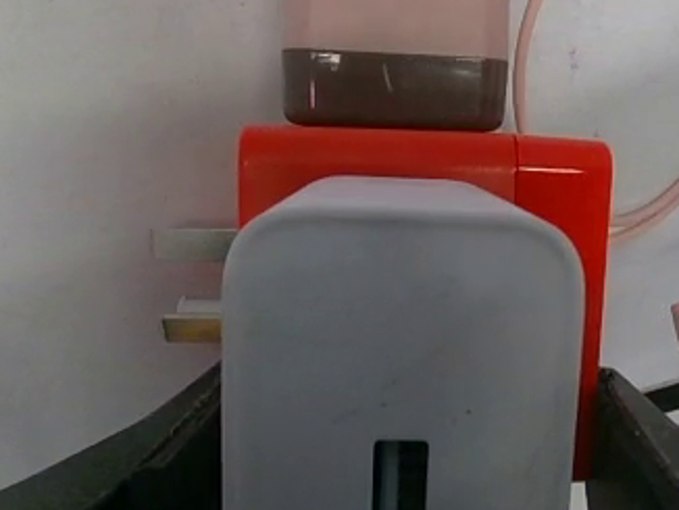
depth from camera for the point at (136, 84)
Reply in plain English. Measured from the camera, the point at (136, 84) is 171 millimeters away.
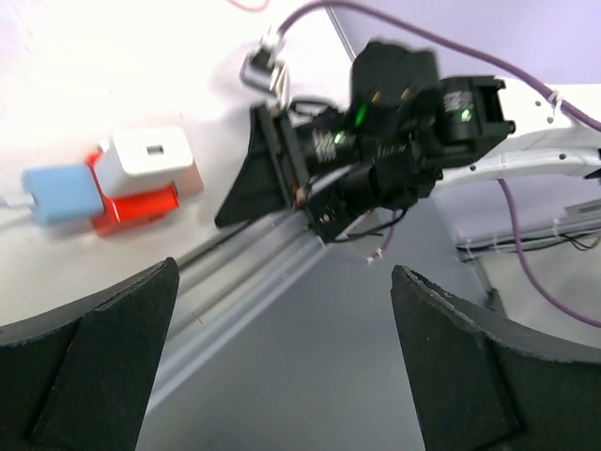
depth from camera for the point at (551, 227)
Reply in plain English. Measured from the camera, the point at (551, 227) is 668 millimeters away.
